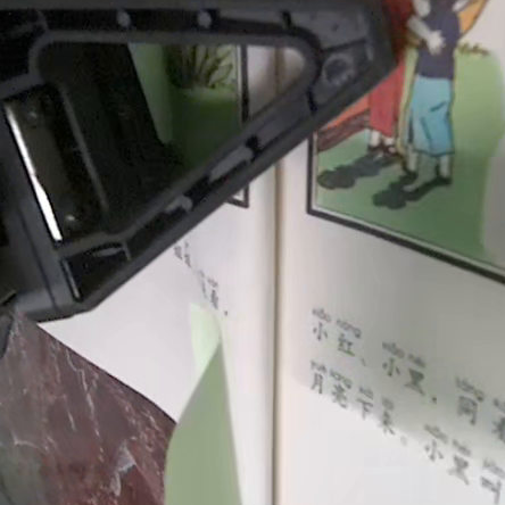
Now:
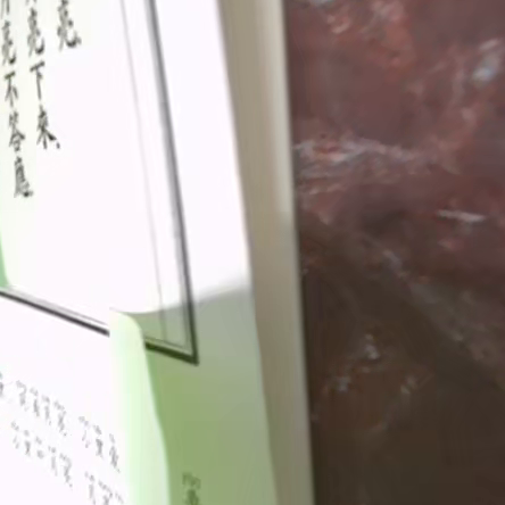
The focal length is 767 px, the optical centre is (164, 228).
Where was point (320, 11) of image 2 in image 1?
out of view
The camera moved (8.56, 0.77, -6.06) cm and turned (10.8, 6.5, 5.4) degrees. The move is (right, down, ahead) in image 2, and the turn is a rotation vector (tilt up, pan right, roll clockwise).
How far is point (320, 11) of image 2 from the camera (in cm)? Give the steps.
Same point in image 1: out of view, so can't triangulate
Estimated depth ≈ 11.5 cm
